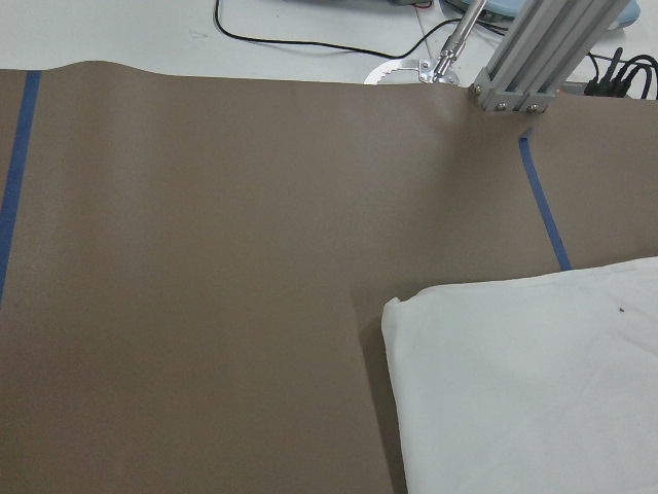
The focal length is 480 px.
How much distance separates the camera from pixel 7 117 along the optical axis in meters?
0.34

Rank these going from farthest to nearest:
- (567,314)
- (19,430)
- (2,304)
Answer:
(567,314) > (2,304) > (19,430)

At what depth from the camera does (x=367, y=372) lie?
30.7 cm

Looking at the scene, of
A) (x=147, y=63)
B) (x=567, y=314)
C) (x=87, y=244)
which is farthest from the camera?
(x=147, y=63)

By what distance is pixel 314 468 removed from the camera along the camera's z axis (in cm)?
27.5

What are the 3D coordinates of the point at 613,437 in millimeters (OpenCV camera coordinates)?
(189, 125, 317)

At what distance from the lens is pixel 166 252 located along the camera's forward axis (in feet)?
1.04

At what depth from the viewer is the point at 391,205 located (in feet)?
1.21

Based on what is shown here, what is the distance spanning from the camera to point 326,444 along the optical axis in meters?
0.28

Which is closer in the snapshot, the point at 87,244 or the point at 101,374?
the point at 101,374

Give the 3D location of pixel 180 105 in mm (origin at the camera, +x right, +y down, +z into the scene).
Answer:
(-116, -113, 373)

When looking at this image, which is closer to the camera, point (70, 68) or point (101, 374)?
point (101, 374)

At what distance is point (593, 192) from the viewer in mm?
415

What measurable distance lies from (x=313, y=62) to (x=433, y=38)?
17.7 cm

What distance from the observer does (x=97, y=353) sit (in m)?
0.28

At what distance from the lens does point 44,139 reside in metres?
0.34

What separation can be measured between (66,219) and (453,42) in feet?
1.57

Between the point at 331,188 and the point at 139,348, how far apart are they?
0.17 m

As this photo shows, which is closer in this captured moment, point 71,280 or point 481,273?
point 71,280

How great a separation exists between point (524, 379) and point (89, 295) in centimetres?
28.8

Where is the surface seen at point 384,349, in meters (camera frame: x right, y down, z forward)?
(0.036, 0.066, 0.316)

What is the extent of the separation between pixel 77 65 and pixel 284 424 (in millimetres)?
312

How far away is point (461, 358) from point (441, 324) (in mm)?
26
